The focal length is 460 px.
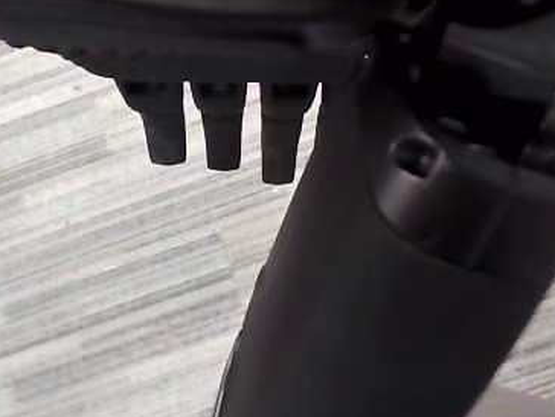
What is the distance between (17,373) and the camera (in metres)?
0.681

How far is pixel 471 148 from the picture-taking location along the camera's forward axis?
0.060 metres

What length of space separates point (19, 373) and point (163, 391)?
22.2 centimetres

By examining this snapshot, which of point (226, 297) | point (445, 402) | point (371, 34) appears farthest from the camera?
point (226, 297)

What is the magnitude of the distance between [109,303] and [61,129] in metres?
0.285

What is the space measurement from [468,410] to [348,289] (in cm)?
3.3

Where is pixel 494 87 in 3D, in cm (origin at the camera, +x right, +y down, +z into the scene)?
(2.9, -1.6, 6.0)

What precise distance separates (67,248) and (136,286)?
0.413ft

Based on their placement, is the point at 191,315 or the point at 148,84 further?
the point at 191,315

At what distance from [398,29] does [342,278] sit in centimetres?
4.0

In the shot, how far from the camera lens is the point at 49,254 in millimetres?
698

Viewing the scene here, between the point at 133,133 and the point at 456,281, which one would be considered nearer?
the point at 456,281

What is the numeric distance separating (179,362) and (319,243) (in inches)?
24.10

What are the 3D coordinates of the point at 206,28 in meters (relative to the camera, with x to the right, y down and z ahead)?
(-0.009, -0.024, 0.060)

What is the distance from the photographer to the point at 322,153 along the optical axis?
80 mm

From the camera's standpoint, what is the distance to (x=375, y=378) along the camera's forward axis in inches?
3.22

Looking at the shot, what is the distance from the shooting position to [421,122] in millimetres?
63

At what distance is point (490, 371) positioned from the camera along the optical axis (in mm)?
80

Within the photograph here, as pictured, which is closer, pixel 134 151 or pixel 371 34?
pixel 371 34

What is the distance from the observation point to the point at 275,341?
0.097 meters

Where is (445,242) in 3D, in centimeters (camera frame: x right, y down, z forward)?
(2.4, 0.5, 6.5)

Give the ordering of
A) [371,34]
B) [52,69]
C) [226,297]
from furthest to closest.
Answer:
[52,69]
[226,297]
[371,34]

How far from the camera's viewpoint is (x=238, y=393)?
0.119 metres
